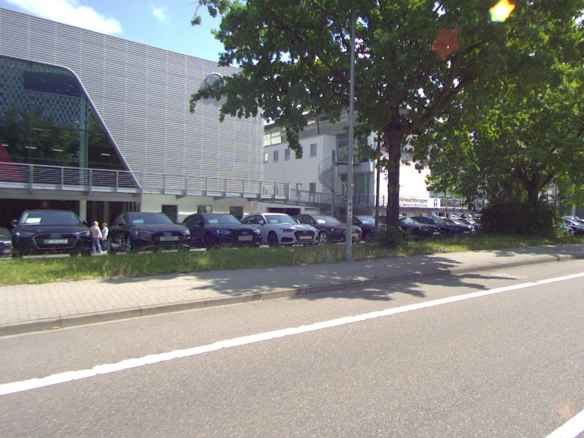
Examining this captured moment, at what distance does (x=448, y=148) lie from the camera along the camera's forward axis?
16.2 m

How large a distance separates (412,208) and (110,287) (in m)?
38.2

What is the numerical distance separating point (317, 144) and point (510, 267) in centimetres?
3233

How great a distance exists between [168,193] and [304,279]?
66.6 feet

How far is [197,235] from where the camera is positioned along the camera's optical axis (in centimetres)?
1498

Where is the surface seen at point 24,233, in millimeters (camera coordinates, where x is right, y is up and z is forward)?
(-6757, -346, 11150)

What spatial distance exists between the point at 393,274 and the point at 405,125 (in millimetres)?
6756

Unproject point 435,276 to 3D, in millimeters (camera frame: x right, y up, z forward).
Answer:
(3532, -1357, 10002)

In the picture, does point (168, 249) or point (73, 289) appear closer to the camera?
point (73, 289)

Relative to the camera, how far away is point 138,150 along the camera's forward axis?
1085 inches

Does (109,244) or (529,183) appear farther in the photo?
(529,183)

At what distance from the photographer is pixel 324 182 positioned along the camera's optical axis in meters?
42.0

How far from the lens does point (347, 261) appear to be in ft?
37.2

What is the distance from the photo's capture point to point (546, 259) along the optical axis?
13582mm

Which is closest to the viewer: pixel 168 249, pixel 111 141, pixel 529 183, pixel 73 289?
pixel 73 289

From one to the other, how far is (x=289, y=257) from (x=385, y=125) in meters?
6.06

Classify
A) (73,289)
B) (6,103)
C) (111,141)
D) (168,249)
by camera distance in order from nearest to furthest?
(73,289)
(168,249)
(111,141)
(6,103)

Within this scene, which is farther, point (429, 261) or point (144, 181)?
point (144, 181)

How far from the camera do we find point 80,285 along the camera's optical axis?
25.2 feet

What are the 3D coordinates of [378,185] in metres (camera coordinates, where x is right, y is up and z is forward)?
(3.63, 1.34, 17.10)

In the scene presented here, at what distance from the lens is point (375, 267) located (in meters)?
10.5

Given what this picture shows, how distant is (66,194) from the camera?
25.7 m

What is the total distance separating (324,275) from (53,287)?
5059mm
